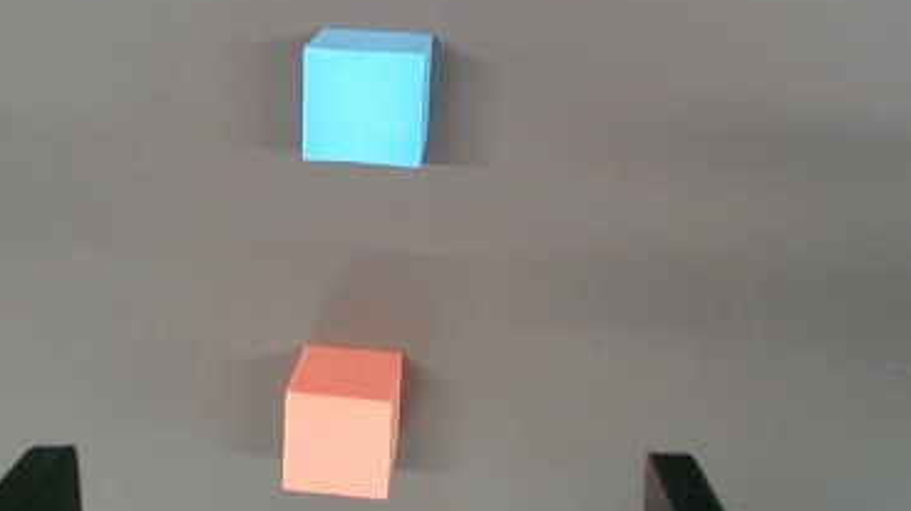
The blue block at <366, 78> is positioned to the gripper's left.
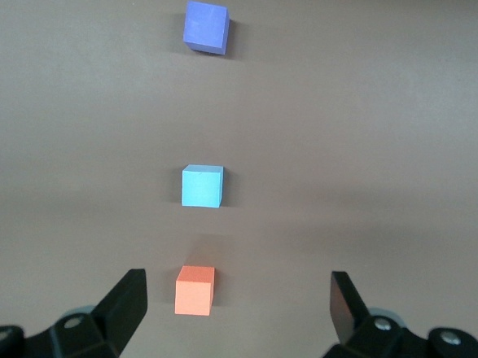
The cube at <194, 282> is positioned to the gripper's left.
